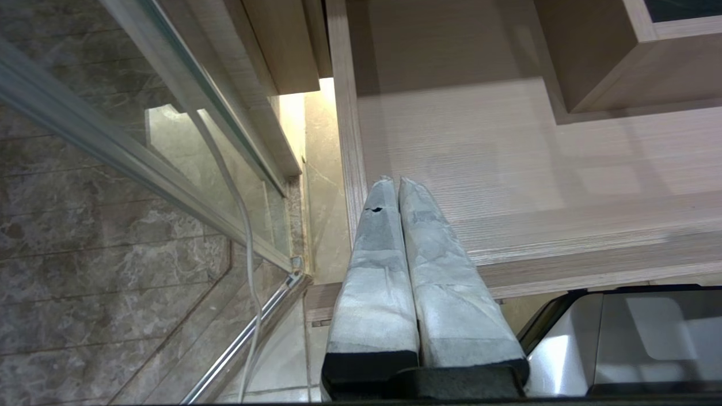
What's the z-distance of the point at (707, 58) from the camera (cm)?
35.6 cm.
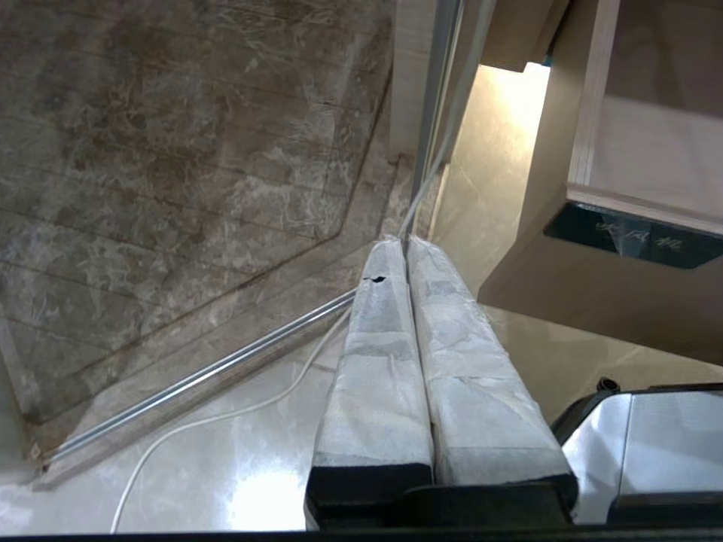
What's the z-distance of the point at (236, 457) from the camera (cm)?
65.4 cm.
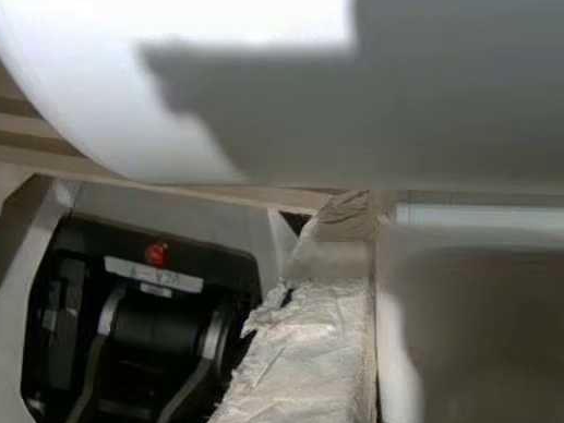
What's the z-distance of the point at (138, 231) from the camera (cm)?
92.9 cm.
